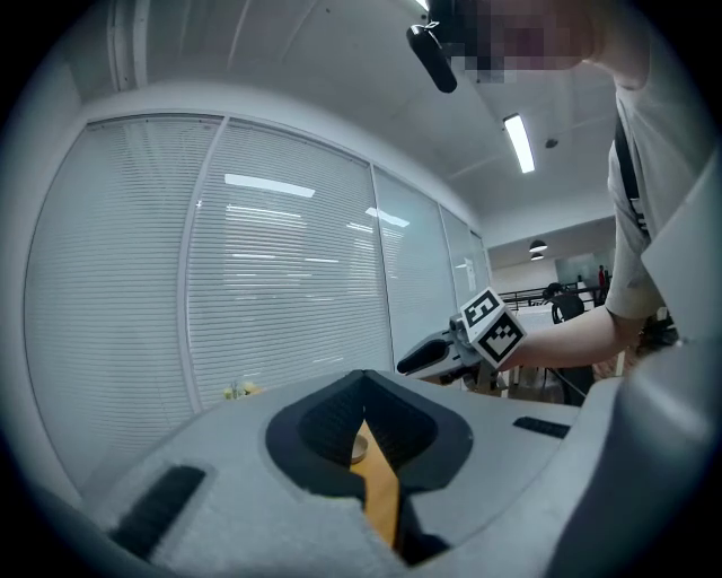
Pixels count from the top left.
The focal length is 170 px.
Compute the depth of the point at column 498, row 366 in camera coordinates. 17.3 centimetres
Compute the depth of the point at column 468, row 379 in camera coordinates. 21.1 centimetres
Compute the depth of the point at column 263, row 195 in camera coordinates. 74.5 centimetres
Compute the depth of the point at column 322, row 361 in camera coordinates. 82.9 centimetres
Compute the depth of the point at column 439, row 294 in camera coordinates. 159.7 centimetres
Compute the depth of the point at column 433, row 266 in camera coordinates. 160.1 centimetres
